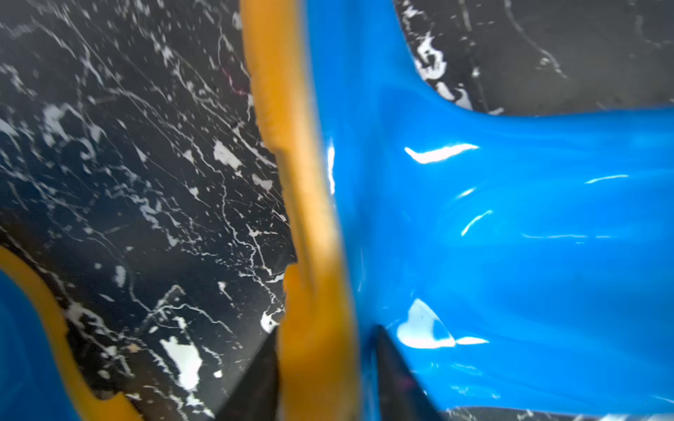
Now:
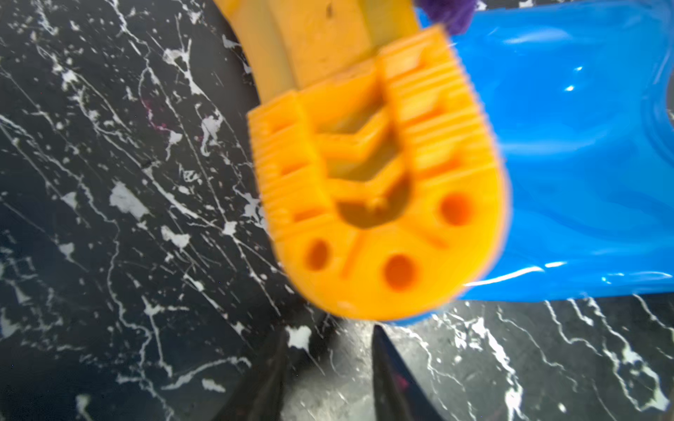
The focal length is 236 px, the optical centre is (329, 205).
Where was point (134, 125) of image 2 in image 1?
[220, 91]
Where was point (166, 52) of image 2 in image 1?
[234, 17]
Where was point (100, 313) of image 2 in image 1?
[222, 234]
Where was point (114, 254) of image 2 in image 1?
[224, 195]
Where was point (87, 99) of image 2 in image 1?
[183, 72]
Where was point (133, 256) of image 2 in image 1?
[236, 196]
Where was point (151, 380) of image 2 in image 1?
[259, 276]
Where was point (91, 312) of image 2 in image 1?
[217, 233]
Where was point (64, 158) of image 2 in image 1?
[178, 124]
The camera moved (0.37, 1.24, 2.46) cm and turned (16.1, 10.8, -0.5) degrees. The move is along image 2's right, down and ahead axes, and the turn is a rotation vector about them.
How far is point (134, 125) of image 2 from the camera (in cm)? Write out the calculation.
Match in image 1: (220, 91)
Lens distortion: small
Corrected for the turn = (220, 91) rotated by (-16.1, -10.8, 0.5) degrees = (175, 156)
Shift in x = 175 - 134 = 41 px
Pixels from centre = 175 - 329 = -154 px
Depth = (focal length · move right - pixels from centre · move ahead) / shift = (236 · 0.37 - (-154) · 2.46) / 41 = (87.32 - (-378.84)) / 41 = 466.16 / 41 = 11.4 cm
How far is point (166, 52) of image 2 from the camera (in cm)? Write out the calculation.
Match in image 1: (234, 17)
Lens distortion: small, but non-square pixels can throw off triangulation
Depth ≈ 12.4 cm
